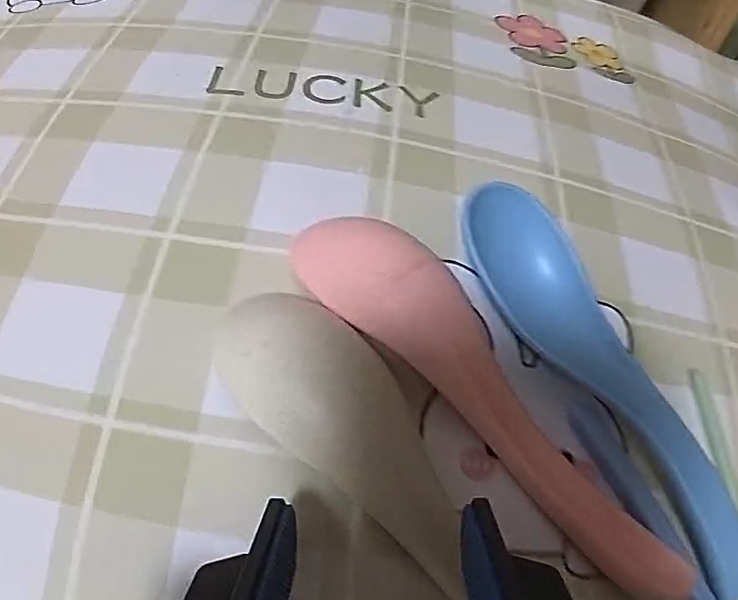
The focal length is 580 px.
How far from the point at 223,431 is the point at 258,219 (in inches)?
2.75

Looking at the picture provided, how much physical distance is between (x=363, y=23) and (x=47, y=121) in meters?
0.151

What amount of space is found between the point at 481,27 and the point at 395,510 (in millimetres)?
250

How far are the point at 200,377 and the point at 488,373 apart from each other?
74 millimetres

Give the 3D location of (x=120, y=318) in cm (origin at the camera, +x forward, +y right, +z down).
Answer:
(15.1, -6.9, 0.4)

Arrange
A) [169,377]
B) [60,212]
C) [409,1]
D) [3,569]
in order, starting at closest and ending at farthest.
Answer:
[3,569] < [169,377] < [60,212] < [409,1]

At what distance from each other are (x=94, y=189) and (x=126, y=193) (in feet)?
0.039

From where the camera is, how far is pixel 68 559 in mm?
113

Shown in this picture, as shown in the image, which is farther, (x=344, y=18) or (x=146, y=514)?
(x=344, y=18)

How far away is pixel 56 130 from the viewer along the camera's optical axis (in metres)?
0.189

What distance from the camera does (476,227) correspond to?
0.165m

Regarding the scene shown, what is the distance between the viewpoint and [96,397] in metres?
0.137

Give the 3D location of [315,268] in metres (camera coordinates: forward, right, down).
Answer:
(0.157, -0.014, -0.008)

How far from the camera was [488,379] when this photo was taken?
0.478 feet

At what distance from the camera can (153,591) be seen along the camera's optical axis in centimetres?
11.3

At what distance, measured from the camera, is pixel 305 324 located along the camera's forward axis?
14.5cm

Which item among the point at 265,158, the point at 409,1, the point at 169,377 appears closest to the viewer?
the point at 169,377

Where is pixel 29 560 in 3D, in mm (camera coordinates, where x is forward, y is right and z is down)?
(110, -81, 59)

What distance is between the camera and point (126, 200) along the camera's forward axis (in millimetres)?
175

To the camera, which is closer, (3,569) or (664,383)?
(3,569)

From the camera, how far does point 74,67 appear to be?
0.211 meters

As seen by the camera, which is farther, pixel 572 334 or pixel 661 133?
pixel 661 133

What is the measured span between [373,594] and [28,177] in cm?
17.2
